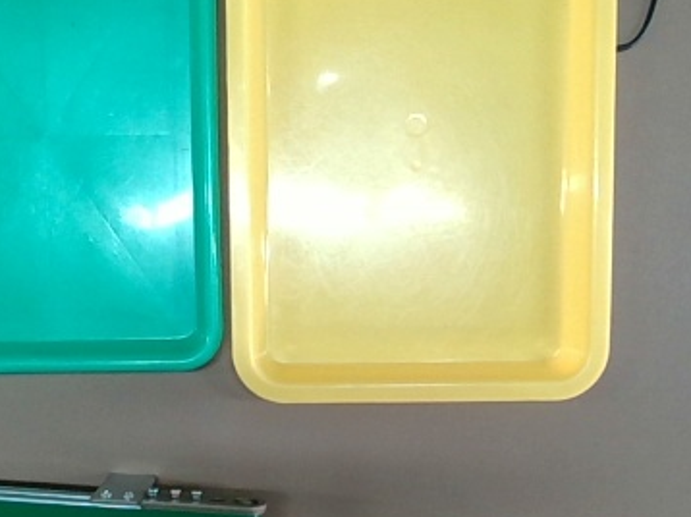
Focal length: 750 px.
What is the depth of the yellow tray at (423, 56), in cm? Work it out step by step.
Real size ≈ 26.3 cm
Edges: (230, 156), (610, 156)
Size in pixels = 610 − 230 = 380 px
Distance from the camera = focal length × real size / size in pixels = 750 × 26.3 / 380 = 51.9 cm
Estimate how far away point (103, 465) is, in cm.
55.9
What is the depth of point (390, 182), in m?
0.539
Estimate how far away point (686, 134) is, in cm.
53.9
